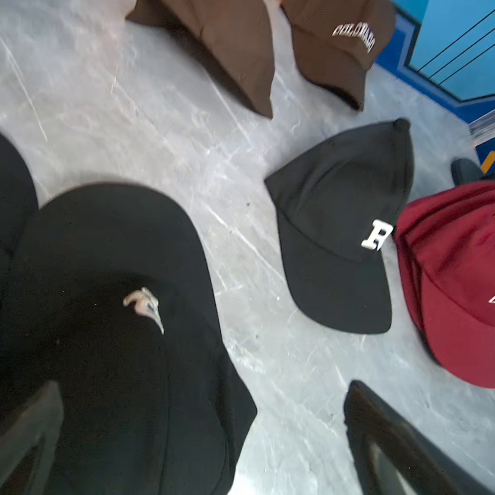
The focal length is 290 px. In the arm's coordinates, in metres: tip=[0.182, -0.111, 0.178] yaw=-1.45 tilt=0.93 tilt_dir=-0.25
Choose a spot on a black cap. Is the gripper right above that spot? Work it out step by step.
Black cap: at (340, 191)
Spot straight below the gripper: (157, 383)
Offset right in the image ≈ 0.218 m
Offset up in the image ≈ 0.173 m
Image right, in the arm's axes = (cos(yaw), sin(yaw)) = (cos(-1.45), sin(-1.45)) = (0.121, -0.993)
Image up, in the arm's axes = (-sin(yaw), cos(yaw)) = (0.993, 0.121)
Move = offset right × image right + offset up × image up = 0.218 × (0.121, -0.993) + 0.173 × (0.993, 0.121) = (0.198, -0.196) m
Target = tip + move = (0.182, -0.111) + (0.198, -0.196) = (0.380, -0.307) m
Distance to move = √(0.198² + (-0.196)²) = 0.279 m
Lined up (within 0.02 m)? 0.279 ≥ 0.02, so no
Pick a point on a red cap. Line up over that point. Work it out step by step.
Red cap: at (475, 245)
Spot straight below the gripper: (157, 383)
Offset right in the image ≈ 0.400 m
Offset up in the image ≈ 0.128 m
Image right, in the arm's axes = (cos(yaw), sin(yaw)) = (cos(-1.45), sin(-1.45)) = (0.121, -0.993)
Image up, in the arm's axes = (-sin(yaw), cos(yaw)) = (0.993, 0.121)
Move = offset right × image right + offset up × image up = 0.400 × (0.121, -0.993) + 0.128 × (0.993, 0.121) = (0.176, -0.382) m
Target = tip + move = (0.182, -0.111) + (0.176, -0.382) = (0.358, -0.493) m
Distance to move = √(0.176² + (-0.382)²) = 0.421 m
Lined up already (within 0.02 m)? 0.421 ≥ 0.02, so no
